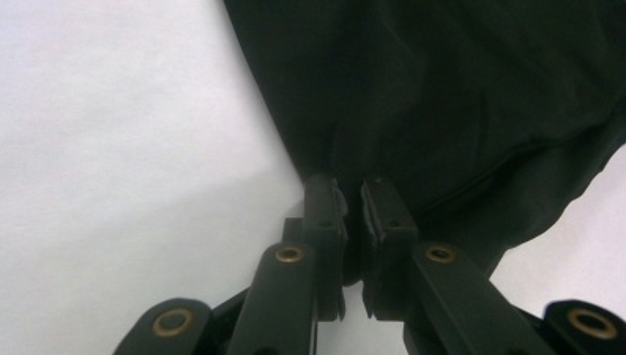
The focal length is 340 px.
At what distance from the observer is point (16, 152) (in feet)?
0.294

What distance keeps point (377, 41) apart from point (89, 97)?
0.102 meters

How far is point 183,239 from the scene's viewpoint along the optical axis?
9.9 cm

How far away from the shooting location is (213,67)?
0.117 metres

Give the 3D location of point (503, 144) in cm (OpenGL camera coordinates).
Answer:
(9.4, 1.6, -16.9)

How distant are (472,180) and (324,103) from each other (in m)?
0.085

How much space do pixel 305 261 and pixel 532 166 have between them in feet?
0.496

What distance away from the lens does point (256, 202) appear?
11.0 cm

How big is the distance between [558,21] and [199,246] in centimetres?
24.5

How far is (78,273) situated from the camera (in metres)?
0.088

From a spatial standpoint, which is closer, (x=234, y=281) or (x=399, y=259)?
(x=399, y=259)

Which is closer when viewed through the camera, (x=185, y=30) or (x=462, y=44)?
(x=185, y=30)

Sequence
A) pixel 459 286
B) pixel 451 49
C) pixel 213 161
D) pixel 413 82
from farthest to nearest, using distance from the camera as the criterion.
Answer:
pixel 451 49 → pixel 413 82 → pixel 213 161 → pixel 459 286

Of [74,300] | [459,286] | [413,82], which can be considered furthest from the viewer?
[413,82]

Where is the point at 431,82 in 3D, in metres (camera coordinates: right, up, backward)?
(0.054, 0.043, -0.155)

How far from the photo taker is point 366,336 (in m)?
0.112

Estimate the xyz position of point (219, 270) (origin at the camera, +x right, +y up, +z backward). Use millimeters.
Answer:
(-27, -27, -101)

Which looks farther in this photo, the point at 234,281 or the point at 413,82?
the point at 413,82

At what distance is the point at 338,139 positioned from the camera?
4.31 inches

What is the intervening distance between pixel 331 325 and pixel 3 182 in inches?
3.89

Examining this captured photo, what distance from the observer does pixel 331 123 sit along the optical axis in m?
0.109

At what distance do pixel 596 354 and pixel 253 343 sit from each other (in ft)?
0.167

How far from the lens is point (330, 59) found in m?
0.115
